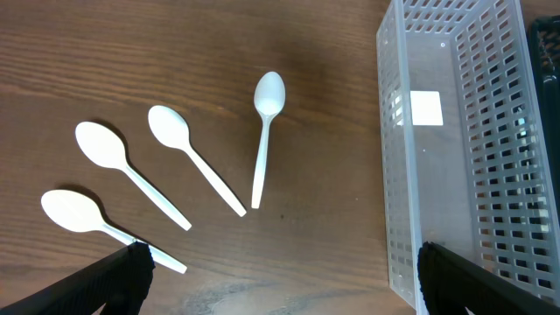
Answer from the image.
**Question:** Give the lateral move that would center the gripper on the white container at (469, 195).
A) 224 millimeters to the right
B) 224 millimeters to the left
**Answer:** A

**Question:** How far is the white spoon at (168, 123) laterally from where the fingertips are?
A) 133 millimeters to the right
B) 133 millimeters to the left
**Answer:** B

**Question:** The white container — depth?
A) 922 millimeters
B) 203 millimeters
C) 556 millimeters
D) 336 millimeters
**Answer:** D

**Question:** In the direction the gripper is pointing, how far off is the white spoon at (168, 123)?
A) 529 millimeters
B) 245 millimeters
**Answer:** B

